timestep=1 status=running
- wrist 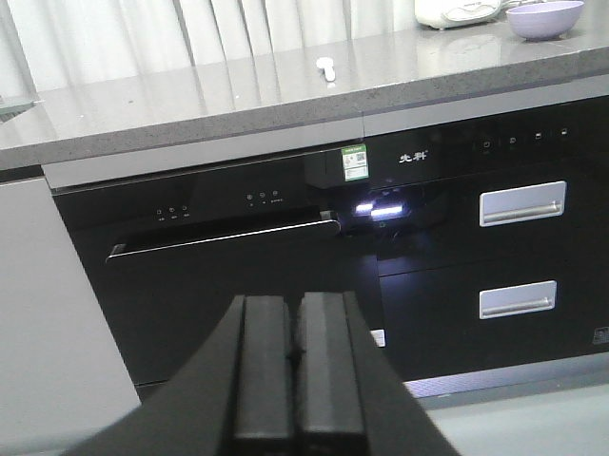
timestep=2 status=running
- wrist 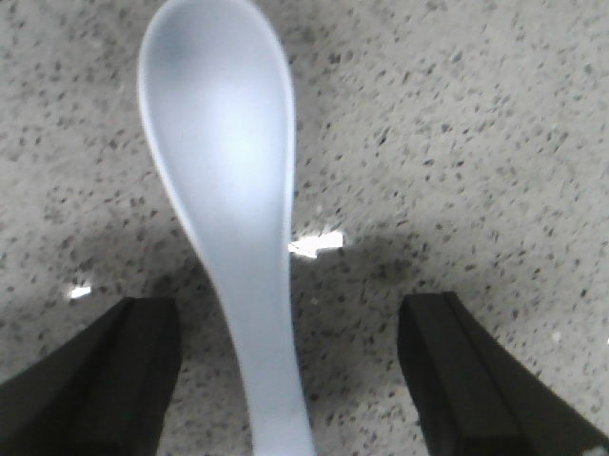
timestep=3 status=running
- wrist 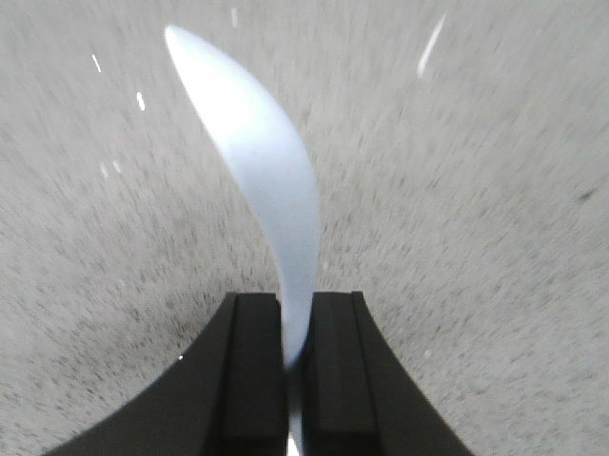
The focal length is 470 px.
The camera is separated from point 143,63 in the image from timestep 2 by 11.5 centimetres.
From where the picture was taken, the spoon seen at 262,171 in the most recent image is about 9.9 centimetres away.
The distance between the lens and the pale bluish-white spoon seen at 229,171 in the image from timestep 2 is 11.7 centimetres.
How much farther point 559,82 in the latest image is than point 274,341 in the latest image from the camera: 25.9 centimetres.
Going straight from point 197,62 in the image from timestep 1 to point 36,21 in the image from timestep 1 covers 47.0 centimetres.
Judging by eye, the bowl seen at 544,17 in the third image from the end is 87.0 centimetres from the camera.
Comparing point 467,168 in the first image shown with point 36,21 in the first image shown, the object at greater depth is point 36,21 in the first image shown.
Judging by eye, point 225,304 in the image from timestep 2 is 12.0 centimetres from the camera.
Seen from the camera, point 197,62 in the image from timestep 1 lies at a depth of 141.0 centimetres.
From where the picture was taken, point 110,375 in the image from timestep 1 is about 107.9 centimetres away.
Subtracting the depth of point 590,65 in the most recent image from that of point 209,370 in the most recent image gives -27.9 centimetres.
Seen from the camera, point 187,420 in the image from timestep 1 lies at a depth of 6.8 centimetres.
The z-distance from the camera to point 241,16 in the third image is 35.5 centimetres.
